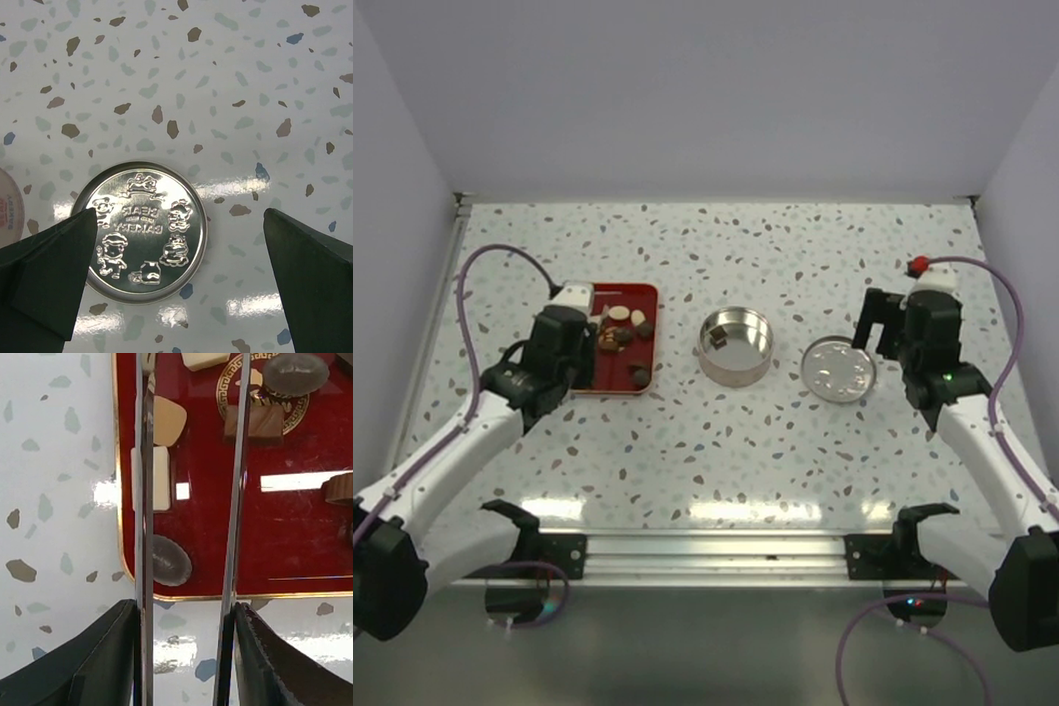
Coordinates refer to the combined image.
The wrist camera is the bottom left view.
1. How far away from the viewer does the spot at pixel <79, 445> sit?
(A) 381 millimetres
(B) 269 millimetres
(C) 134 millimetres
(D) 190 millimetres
B
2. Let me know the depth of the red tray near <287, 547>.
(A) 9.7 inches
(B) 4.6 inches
A
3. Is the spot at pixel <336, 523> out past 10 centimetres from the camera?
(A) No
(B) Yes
B
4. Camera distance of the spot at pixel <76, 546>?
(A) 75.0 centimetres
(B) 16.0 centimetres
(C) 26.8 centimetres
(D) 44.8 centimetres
C
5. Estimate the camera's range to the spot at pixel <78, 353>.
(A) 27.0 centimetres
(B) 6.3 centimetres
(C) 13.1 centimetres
A
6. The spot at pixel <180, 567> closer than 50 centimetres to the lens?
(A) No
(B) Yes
B
